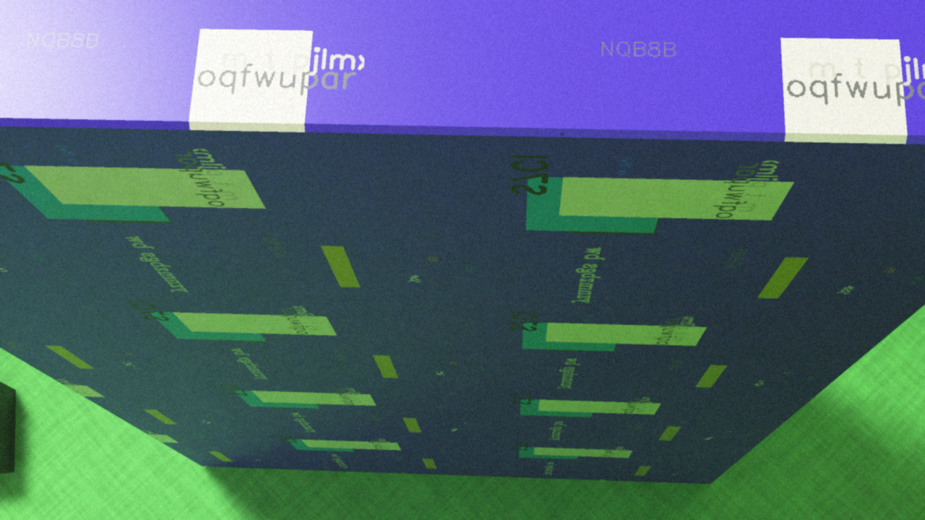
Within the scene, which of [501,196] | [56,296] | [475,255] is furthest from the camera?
[56,296]

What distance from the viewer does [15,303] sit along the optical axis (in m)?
0.23

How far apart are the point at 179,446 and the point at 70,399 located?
0.254 ft

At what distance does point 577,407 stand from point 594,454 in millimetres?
75

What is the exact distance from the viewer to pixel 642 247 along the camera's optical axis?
180mm

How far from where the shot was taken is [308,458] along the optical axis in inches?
15.86

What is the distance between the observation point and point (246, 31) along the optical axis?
0.487ft

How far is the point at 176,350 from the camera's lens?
0.26m

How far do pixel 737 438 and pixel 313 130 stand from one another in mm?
223

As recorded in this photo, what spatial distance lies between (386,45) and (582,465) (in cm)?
26.9

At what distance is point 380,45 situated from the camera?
14.7cm

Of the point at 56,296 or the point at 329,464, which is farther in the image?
the point at 329,464

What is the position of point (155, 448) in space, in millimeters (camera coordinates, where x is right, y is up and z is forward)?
(-115, -70, 437)

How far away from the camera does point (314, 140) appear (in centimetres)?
14.7

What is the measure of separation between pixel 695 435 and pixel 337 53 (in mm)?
215

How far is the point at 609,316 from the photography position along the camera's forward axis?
0.716 ft

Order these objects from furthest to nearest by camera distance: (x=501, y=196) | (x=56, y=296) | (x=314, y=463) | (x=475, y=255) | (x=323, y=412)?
(x=314, y=463)
(x=323, y=412)
(x=56, y=296)
(x=475, y=255)
(x=501, y=196)

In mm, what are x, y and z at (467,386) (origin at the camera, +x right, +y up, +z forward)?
(1, -31, 282)

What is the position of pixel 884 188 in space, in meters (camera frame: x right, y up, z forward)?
(0.056, 0.009, 0.154)

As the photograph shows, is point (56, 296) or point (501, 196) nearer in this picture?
point (501, 196)

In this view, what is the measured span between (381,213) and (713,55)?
5.4 cm

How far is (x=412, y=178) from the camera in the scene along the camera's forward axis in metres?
0.16
